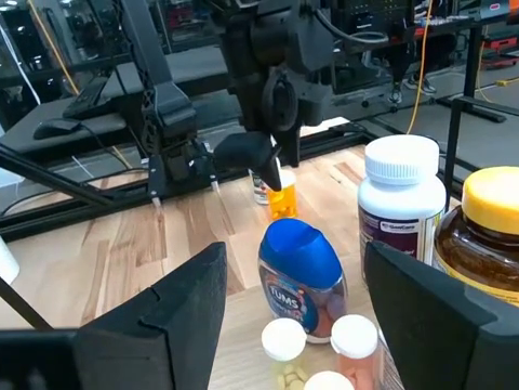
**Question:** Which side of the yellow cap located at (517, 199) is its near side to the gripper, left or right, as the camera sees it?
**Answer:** Left

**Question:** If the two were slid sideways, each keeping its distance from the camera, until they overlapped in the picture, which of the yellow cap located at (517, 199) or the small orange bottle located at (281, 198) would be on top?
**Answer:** The yellow cap

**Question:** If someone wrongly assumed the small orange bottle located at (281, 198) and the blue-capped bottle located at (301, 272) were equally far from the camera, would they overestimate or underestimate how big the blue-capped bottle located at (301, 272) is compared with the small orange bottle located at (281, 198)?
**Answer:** Overestimate

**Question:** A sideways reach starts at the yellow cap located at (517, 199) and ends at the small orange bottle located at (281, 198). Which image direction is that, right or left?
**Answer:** Left

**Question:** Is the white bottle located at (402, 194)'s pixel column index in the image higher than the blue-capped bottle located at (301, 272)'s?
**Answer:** Yes

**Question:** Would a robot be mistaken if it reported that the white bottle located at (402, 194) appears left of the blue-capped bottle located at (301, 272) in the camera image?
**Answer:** Yes

